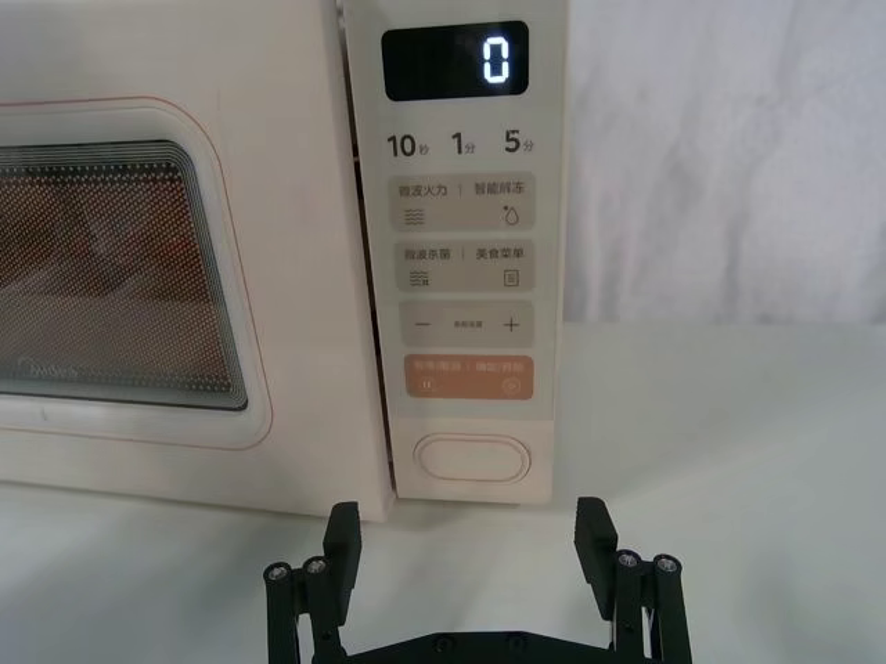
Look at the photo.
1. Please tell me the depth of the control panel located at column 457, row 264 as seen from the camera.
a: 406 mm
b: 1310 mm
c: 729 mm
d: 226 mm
d
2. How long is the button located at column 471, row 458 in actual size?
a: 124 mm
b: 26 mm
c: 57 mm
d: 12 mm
c
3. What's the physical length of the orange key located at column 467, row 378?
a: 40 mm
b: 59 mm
b
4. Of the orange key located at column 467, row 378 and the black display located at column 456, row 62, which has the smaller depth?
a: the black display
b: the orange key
a
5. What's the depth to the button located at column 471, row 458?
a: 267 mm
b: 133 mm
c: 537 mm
a
